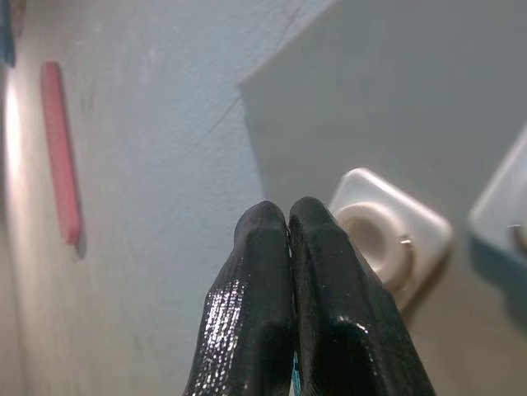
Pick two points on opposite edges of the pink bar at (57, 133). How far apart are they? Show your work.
Physical size ≈ 28.9 cm
Edge pixels: (47, 62), (73, 245)
Size in pixels = √((73 - 47)² + (245 - 62)²) = 185 px
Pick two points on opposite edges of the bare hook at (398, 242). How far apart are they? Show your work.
Physical size ≈ 4.2 cm
Edge pixels: (337, 189), (433, 273)
Size in pixels = √((433 - 337)² + (273 - 189)²) = 128 px
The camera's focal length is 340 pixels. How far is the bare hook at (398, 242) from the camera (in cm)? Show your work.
Distance from the camera = focal length · physical size / size in pixels = 340 · 4.2 / 128 = 11.2 cm
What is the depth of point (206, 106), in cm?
20.6
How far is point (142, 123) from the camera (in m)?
0.281
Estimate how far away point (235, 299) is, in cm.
6.1
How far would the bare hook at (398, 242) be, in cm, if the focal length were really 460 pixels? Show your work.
Distance from the camera = focal length · physical size / size in pixels = 460 · 4.2 / 128 = 15.1 cm
